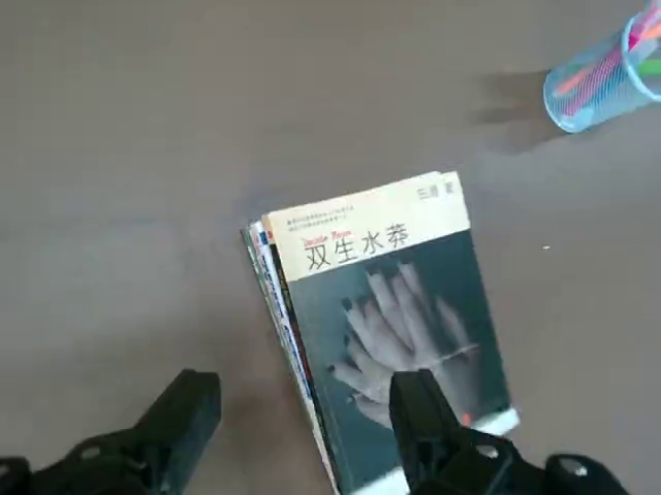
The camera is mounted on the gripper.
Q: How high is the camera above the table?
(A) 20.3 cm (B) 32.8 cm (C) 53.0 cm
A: (B) 32.8 cm
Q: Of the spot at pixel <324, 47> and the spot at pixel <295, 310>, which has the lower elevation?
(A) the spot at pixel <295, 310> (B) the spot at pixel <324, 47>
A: (B) the spot at pixel <324, 47>
